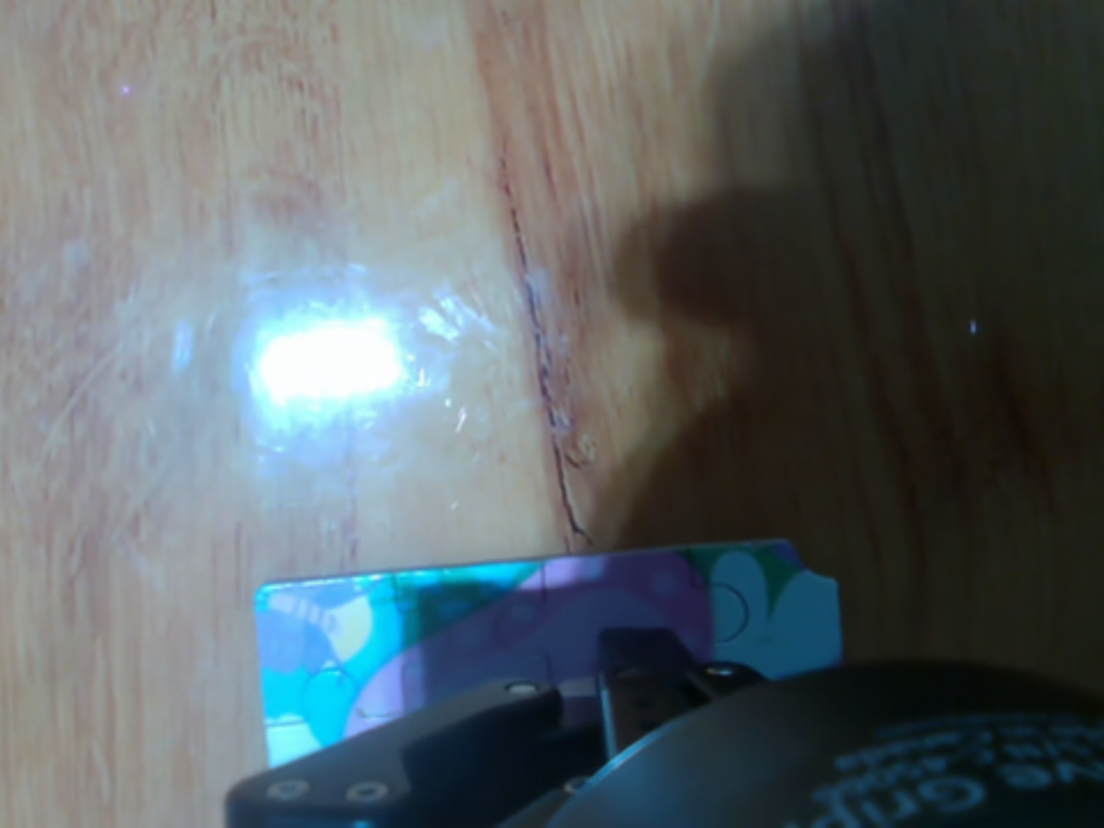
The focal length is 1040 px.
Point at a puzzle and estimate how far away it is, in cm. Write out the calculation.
Position in the image: (385, 640)
Edge pixels: (262, 675), (837, 619)
Size in pixels = sqrt((837 - 262)^2 + (675 - 619)^2) = 578 px
Actual size ≈ 12.0 cm
Depth = focal length * actual size / size in pixels = 1040 * 12.0 / 578 = 21.6 cm
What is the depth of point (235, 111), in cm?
21.3
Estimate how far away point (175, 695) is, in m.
0.222
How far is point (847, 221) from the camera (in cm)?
21.3
